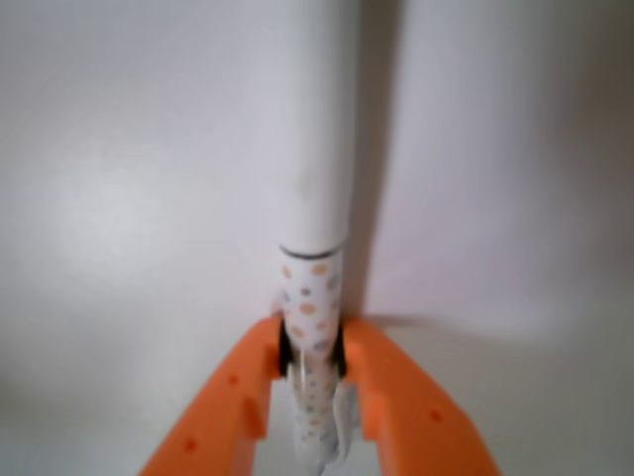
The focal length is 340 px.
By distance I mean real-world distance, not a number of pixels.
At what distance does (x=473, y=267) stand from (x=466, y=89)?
2.25 inches

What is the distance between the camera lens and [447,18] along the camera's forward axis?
0.276 ft

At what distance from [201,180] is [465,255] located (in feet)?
0.291

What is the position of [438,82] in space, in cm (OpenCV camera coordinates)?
(2.9, -4.3, 9.0)

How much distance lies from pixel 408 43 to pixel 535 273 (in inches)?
3.45

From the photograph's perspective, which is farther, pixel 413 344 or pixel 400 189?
pixel 413 344

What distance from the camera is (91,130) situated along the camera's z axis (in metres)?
0.095

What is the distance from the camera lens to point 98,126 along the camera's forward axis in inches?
3.71

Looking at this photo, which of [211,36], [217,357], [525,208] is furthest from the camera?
[217,357]

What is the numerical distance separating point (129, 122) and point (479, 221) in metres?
0.109

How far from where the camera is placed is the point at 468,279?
0.119m

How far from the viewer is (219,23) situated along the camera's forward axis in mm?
85

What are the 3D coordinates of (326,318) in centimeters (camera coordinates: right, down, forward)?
(0.0, 2.0, 8.9)

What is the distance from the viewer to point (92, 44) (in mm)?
85

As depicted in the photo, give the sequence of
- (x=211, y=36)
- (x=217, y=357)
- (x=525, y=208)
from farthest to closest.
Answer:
(x=217, y=357)
(x=525, y=208)
(x=211, y=36)

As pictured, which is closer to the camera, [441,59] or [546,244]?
[441,59]

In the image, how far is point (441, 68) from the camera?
8.9cm

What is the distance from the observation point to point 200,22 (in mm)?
85

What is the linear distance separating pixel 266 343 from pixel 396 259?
0.168 ft

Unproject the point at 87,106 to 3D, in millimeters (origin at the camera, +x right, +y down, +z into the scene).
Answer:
(-65, -37, 92)

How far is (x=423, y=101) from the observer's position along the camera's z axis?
0.092m

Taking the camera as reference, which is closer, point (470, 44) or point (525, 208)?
point (470, 44)
